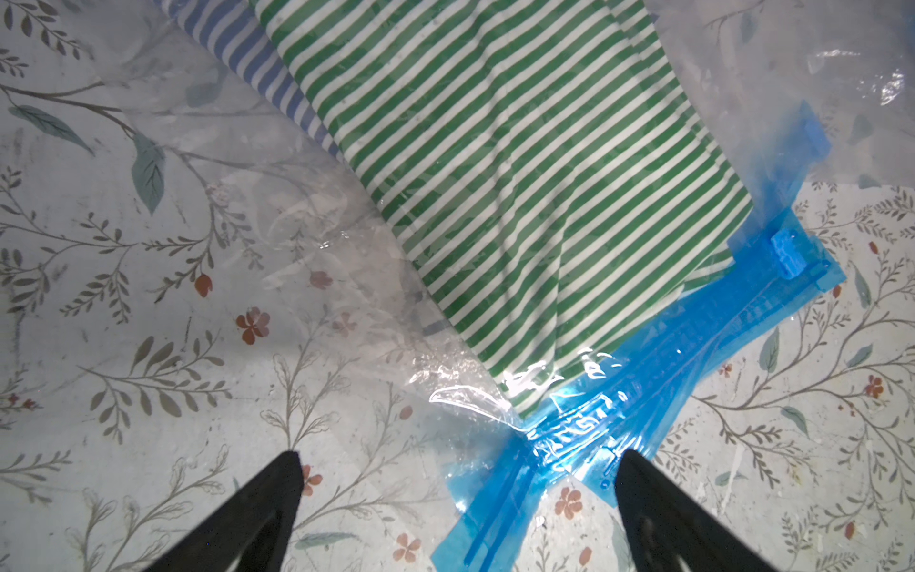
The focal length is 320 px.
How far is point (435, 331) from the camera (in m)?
0.181
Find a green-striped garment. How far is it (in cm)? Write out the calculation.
Pixel: (535, 158)
Opposite edges: (382, 213), (657, 40)
Span in pixels = √((657 - 382)² + (213 - 40)²) = 325 px
True span ≈ 18.8 cm
Distance = focal length · true span / span in pixels = 320 · 18.8 / 325 = 18.5 cm
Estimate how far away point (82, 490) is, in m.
0.149
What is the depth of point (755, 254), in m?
0.200
